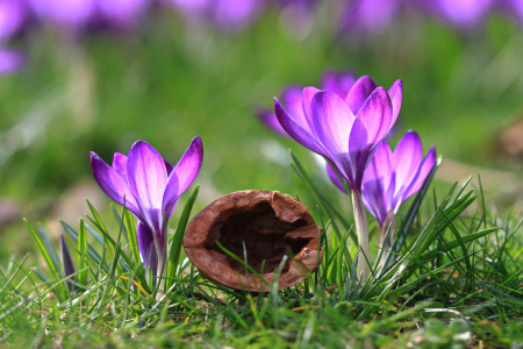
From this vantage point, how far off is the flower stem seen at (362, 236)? 11.4 inches
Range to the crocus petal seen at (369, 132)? 11.0 inches
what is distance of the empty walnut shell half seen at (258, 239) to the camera 11.8 inches
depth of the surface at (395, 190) 12.1 inches
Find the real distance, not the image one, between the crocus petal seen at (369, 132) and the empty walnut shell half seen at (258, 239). 1.9 inches
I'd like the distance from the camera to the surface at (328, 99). 11.0 inches
